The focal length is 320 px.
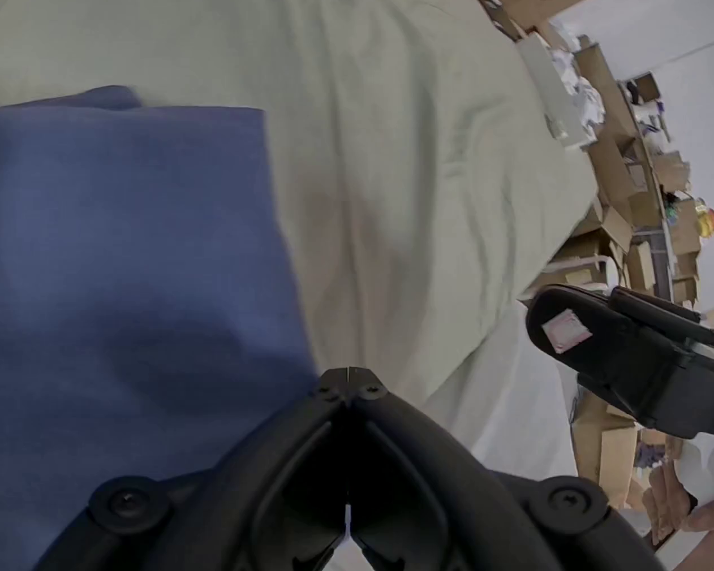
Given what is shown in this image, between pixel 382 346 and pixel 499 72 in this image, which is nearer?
pixel 382 346

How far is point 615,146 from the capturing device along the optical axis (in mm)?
1045

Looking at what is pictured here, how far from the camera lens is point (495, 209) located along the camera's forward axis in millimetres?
280

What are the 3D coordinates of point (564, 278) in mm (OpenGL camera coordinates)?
(764, 1, -1033)

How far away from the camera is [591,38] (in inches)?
58.40

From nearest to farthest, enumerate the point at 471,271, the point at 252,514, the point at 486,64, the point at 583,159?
1. the point at 252,514
2. the point at 471,271
3. the point at 486,64
4. the point at 583,159

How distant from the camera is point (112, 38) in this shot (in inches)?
3.61

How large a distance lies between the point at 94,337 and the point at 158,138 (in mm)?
83

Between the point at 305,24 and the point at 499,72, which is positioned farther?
the point at 499,72

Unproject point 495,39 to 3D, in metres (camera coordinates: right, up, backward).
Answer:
(0.265, 0.442, -0.437)

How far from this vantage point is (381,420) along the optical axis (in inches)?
3.13

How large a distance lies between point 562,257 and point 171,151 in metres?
1.340

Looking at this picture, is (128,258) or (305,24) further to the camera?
(305,24)

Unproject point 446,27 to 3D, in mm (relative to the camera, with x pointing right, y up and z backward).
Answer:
(114, 312, -298)

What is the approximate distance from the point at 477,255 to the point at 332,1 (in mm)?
237

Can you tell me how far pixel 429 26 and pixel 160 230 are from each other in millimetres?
349

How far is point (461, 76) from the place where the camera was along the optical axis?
0.292m

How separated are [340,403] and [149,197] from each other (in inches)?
4.04

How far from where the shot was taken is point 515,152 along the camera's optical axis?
34.7cm

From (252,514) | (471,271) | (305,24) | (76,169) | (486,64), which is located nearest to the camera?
(252,514)

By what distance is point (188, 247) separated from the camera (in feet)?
0.377

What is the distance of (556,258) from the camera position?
1107 millimetres

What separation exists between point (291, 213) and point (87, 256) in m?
0.093
